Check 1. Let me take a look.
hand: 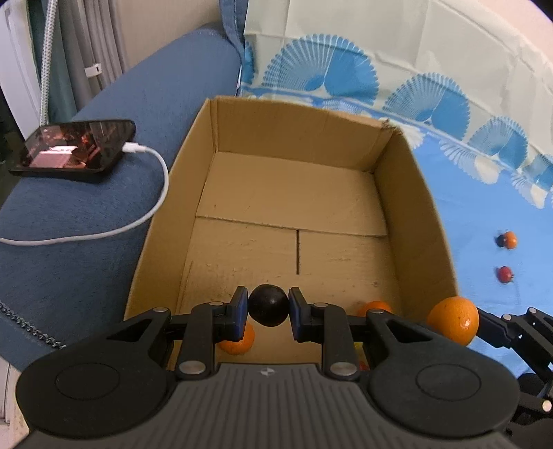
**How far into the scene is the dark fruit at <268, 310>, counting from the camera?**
133 mm

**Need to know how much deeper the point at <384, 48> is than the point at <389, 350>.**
375 mm

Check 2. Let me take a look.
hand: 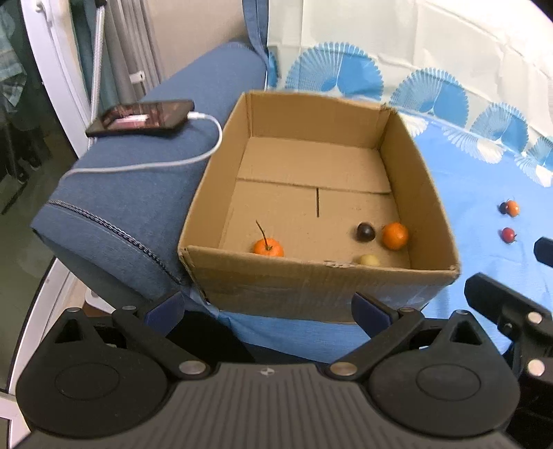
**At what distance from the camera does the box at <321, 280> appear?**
232 mm

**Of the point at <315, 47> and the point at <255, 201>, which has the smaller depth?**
the point at <255, 201>

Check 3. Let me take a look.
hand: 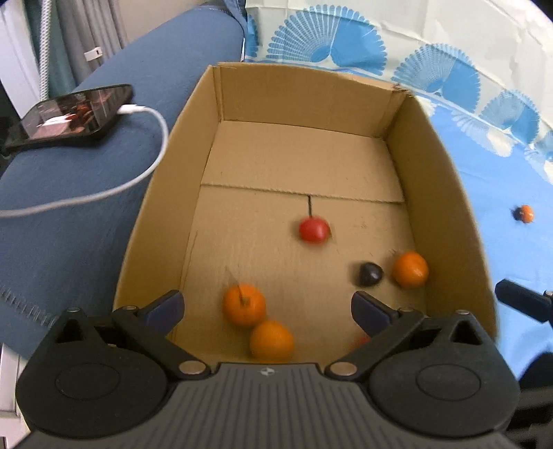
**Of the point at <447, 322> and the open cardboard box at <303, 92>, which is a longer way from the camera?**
the open cardboard box at <303, 92>

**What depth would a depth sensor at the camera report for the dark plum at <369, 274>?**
244 mm

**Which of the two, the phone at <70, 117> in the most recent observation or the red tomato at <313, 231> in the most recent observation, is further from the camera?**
the red tomato

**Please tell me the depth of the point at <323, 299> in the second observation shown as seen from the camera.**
263 mm

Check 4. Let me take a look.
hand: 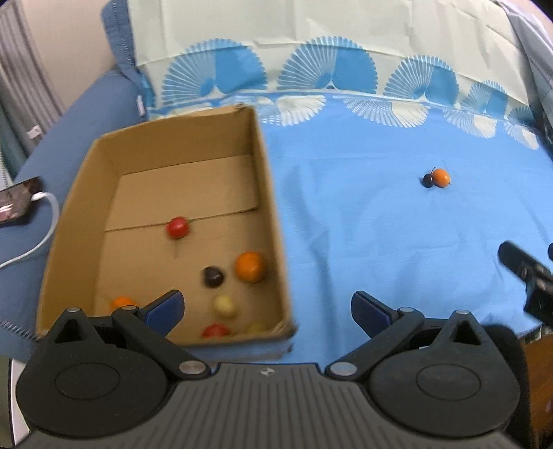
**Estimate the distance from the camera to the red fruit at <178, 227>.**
353 mm

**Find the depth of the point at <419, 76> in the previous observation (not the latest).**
466 mm

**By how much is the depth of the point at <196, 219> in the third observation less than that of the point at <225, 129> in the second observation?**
48 mm

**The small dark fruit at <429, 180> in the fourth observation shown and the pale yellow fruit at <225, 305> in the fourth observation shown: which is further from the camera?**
the small dark fruit

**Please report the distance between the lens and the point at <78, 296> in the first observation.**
154 mm

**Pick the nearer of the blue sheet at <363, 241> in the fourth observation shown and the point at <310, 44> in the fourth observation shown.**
the blue sheet at <363, 241> in the fourth observation shown

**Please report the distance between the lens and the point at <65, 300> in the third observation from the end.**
777 mm

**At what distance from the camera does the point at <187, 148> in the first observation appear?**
269 mm

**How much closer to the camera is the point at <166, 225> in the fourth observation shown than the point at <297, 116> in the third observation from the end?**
73 mm

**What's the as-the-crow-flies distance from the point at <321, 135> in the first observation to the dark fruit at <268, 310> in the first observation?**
307 mm

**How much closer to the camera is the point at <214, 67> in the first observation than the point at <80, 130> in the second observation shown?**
393 mm

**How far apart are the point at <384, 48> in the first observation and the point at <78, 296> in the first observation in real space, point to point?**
690 mm

